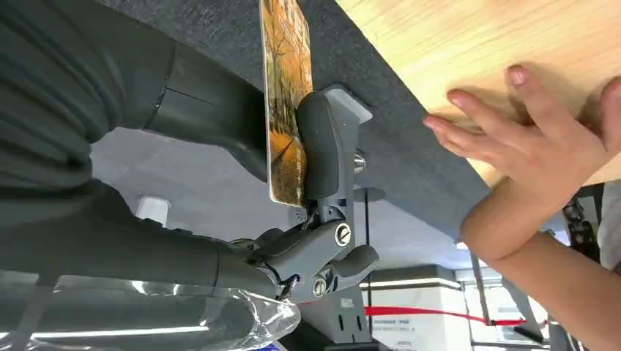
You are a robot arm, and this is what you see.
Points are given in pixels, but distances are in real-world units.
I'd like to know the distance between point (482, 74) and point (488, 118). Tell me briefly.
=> Around 4.5 centimeters.
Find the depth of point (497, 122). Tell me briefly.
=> Depth: 28.4 centimeters.
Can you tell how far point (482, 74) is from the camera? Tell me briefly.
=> Around 25.5 centimeters.
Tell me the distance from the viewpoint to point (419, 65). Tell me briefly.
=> Close to 24.8 centimeters.
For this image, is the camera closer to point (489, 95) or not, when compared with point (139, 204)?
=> Yes.
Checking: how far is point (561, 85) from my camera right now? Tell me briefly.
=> That's 26.3 centimeters.
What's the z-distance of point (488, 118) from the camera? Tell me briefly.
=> Around 28.2 centimeters.
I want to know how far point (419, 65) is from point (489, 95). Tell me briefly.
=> Around 7.8 centimeters.
